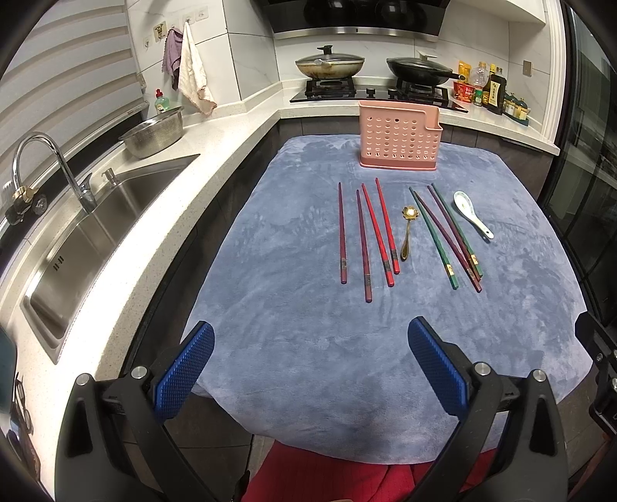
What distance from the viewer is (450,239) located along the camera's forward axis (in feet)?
1.113

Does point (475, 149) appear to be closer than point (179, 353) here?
No

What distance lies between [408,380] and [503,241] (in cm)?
30.9

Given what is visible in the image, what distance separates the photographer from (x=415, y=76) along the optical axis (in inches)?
29.84

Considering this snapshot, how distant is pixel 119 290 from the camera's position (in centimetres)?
25.3

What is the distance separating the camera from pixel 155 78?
0.665 m

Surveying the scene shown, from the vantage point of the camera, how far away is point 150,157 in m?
0.640

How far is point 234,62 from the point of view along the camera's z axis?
2.149 ft

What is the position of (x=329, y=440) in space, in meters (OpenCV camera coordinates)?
(0.023, 0.205, 0.196)

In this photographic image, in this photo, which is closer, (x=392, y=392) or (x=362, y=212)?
(x=392, y=392)

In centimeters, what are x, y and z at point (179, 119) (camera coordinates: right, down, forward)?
(-47.0, -47.5, 67.4)

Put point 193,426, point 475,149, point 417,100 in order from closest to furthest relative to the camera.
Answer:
point 193,426, point 475,149, point 417,100

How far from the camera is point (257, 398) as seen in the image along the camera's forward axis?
228mm

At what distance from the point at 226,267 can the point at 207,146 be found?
16.38 inches

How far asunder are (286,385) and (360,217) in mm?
284

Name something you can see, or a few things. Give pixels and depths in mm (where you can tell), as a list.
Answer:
- gold spoon (406,231): 365 mm
- blue-grey cloth (347,328): 272 mm
- pink perforated utensil holder (399,140): 446 mm
- steel sink (89,239)
- white ceramic spoon (472,214): 362 mm
- colander (154,133): 603 mm

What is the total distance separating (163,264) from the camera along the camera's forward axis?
0.318 meters

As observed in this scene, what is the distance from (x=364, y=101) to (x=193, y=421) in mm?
820
